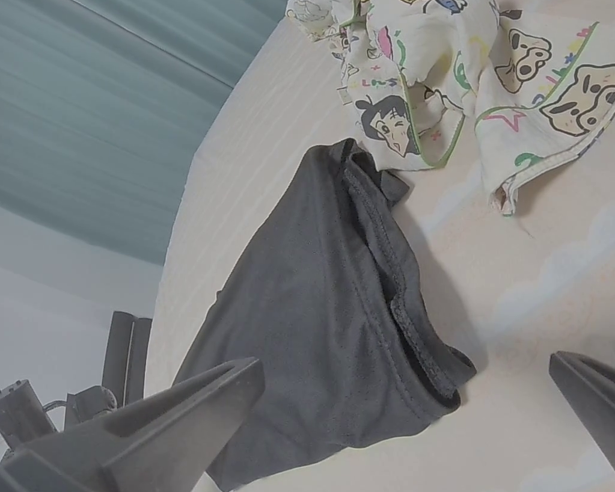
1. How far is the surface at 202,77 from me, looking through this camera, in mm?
1532 mm, roughly.
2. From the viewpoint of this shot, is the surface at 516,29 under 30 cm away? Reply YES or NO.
YES.
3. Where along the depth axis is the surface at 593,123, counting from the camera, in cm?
Around 10.0 cm.
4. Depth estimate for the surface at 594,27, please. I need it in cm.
I'd say 9.8 cm.
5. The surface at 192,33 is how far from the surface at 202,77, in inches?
Approximately 9.4 in.
